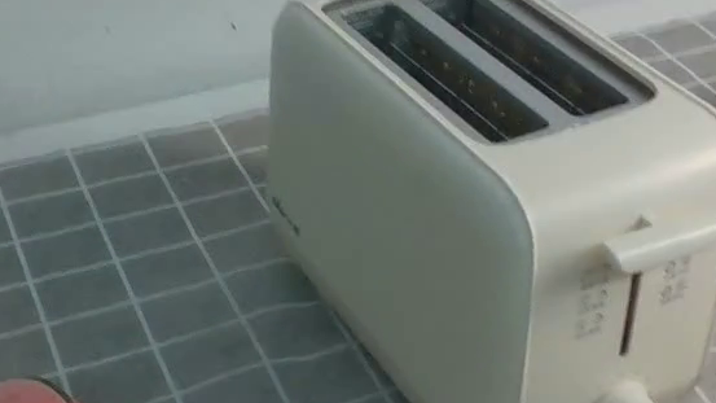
> Check whether the distance from the camera to pixel (490, 163) is below 700mm. Answer yes or no.
Yes.
> depth from camera for pixel (584, 193)
About 454mm.
> What's the camera's distance to pixel (651, 108)?
About 492mm.
> Would you say pixel (345, 149) is behind pixel (161, 13), depth-wise, from the camera's view? Answer yes or no.
No.
> How far is pixel (123, 373) from me, looking through this camera?
About 570mm.
> What's the camera's distance to pixel (523, 280)?
About 445mm.
> How far apart, point to point, are pixel (490, 163) and pixel (584, 193)?
About 39mm.
